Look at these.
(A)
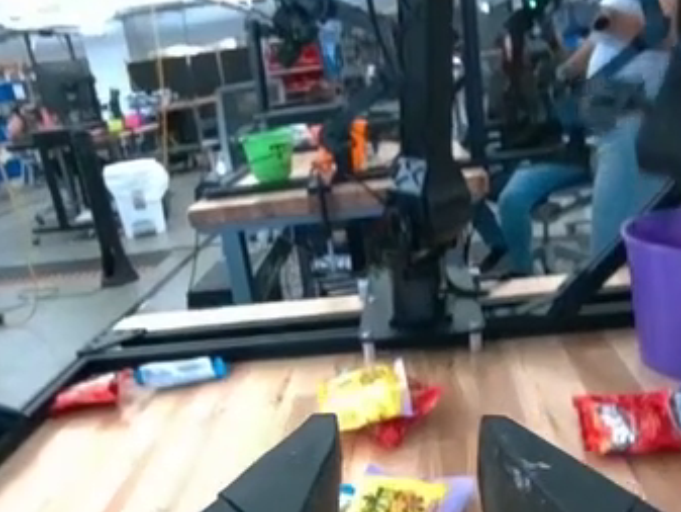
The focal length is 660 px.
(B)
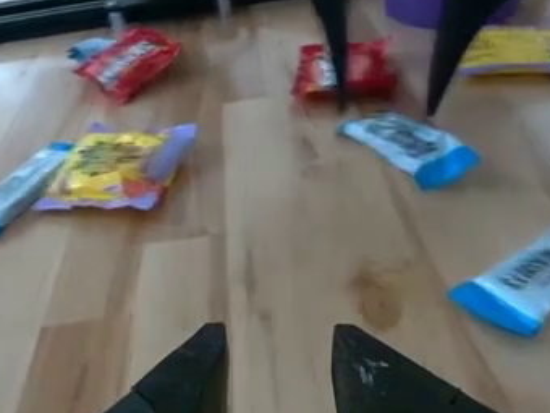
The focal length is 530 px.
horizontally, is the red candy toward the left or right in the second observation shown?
left
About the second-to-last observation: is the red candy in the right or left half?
right
